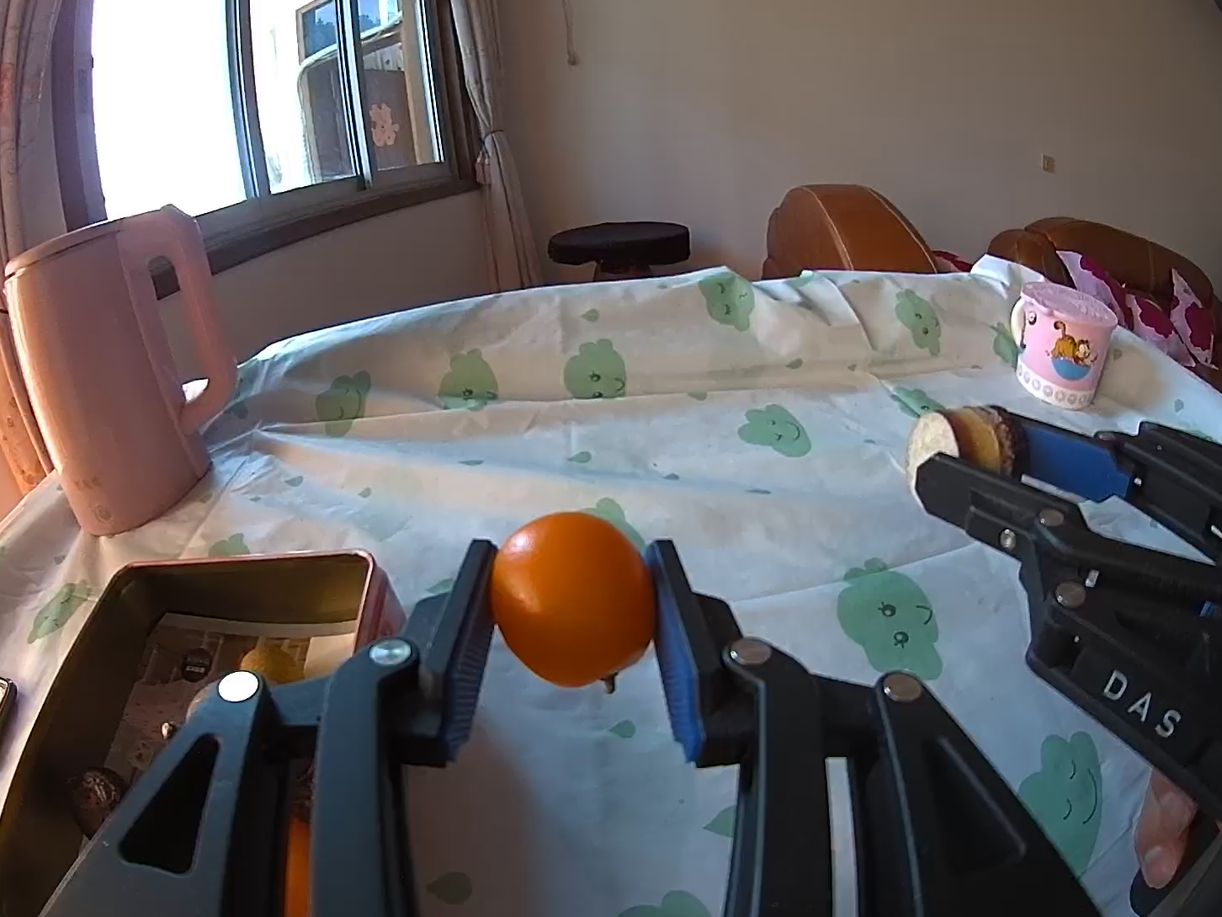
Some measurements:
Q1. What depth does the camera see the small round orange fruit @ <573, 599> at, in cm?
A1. Approximately 9.4cm.

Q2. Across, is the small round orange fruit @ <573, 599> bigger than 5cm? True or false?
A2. False.

